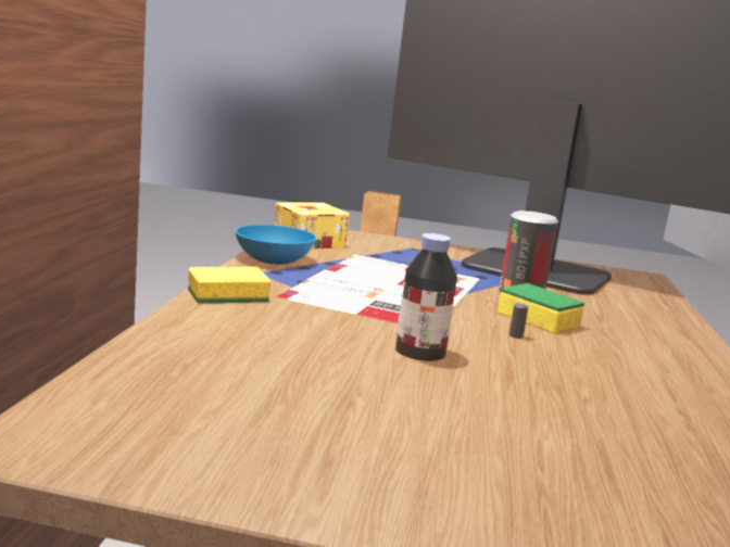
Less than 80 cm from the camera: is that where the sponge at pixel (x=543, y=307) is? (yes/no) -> no
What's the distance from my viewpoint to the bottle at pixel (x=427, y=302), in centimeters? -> about 82.8 cm
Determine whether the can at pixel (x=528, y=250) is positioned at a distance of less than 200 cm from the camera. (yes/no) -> yes
